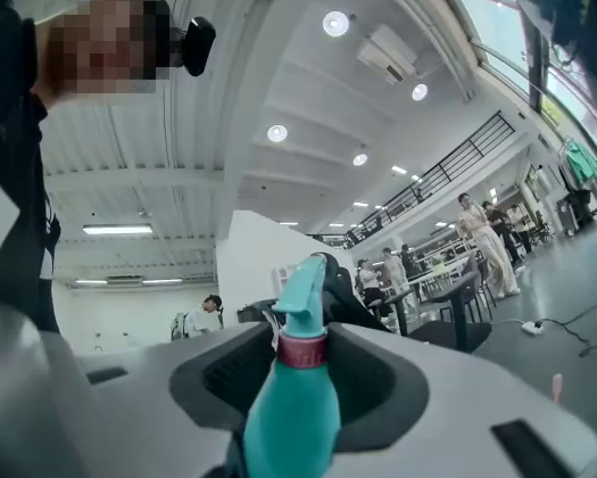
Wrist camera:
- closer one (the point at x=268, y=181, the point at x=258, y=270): The point at x=258, y=270
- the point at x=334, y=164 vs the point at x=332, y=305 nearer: The point at x=332, y=305
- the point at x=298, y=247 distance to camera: 4.7 meters
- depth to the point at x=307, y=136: 4.9 meters
